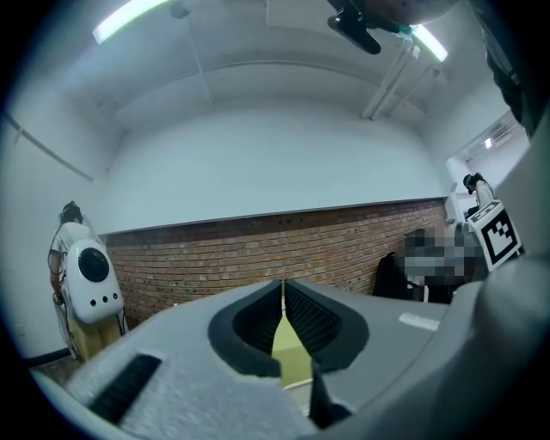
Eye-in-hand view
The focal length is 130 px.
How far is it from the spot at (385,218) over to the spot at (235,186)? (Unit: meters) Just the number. 1.59
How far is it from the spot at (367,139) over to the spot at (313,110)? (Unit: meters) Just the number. 0.79
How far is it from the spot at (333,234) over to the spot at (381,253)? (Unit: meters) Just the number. 0.61
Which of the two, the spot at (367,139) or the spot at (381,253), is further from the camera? spot at (367,139)
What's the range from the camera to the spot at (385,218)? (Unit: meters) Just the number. 1.21
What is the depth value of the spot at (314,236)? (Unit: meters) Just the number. 1.12
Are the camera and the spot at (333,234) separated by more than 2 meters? no
